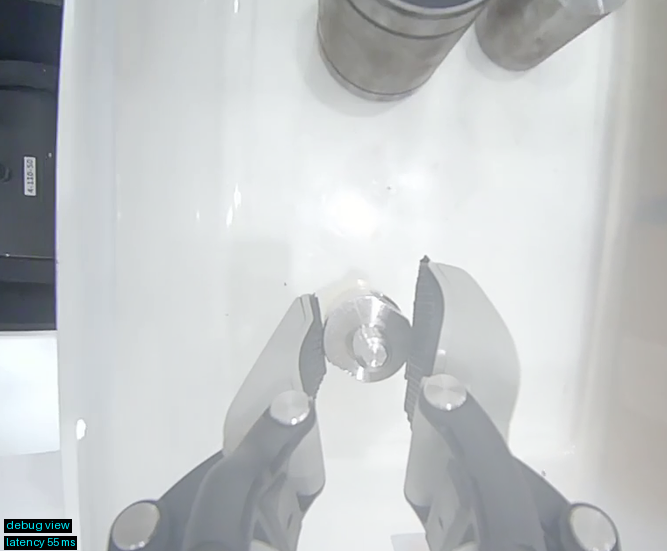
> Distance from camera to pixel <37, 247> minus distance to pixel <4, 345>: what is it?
Pixel <37, 247> is farther by 0.078 meters.
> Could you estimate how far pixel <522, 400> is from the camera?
About 0.192 meters from the camera.
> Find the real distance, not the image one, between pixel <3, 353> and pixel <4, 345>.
About 0.009 meters apart.
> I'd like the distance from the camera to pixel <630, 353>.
Roughly 0.166 meters.
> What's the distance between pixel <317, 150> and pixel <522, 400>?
roughly 0.148 meters
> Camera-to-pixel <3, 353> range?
0.402 meters or so.
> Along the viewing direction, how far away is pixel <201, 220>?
Around 0.174 meters.
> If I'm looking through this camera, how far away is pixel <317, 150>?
Depth: 0.176 meters.
